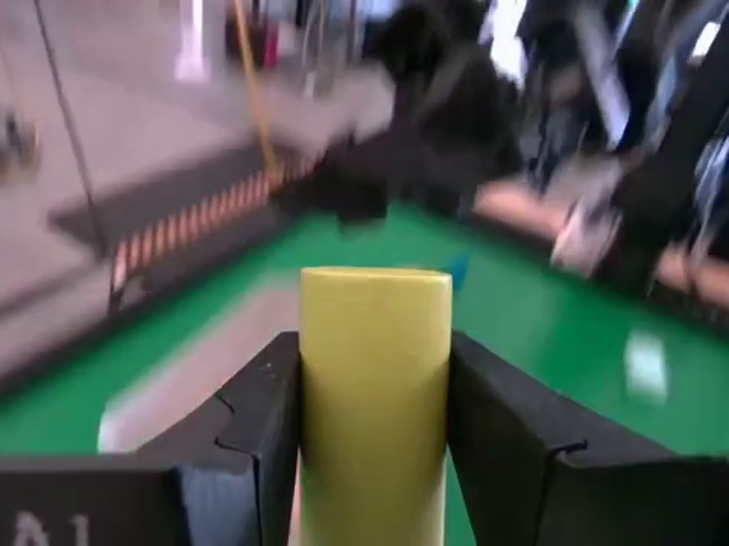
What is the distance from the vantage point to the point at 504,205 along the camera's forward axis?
2.495ft

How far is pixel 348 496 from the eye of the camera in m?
0.089

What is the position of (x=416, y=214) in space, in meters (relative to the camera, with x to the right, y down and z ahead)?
(0.072, -0.082, 0.703)

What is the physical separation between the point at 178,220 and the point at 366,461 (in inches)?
89.49

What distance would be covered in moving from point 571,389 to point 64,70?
4.284 m

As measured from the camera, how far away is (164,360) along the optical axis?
0.418 m

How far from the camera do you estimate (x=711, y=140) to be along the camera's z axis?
0.492 m

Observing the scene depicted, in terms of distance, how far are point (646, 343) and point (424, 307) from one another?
0.542 metres

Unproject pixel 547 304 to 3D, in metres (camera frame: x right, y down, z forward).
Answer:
(0.207, 0.036, 0.578)

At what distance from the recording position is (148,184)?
2413mm

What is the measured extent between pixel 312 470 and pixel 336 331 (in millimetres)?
28

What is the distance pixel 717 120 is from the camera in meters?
0.482

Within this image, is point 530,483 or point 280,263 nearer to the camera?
point 530,483

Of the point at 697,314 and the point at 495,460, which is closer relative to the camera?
the point at 495,460

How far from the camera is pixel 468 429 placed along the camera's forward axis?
0.086 metres

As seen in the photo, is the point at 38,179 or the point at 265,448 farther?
the point at 38,179

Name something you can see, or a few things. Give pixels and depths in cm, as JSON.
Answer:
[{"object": "yellow-green bar", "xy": [375, 385], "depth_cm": 8.7}]

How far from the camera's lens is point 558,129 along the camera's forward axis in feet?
0.742
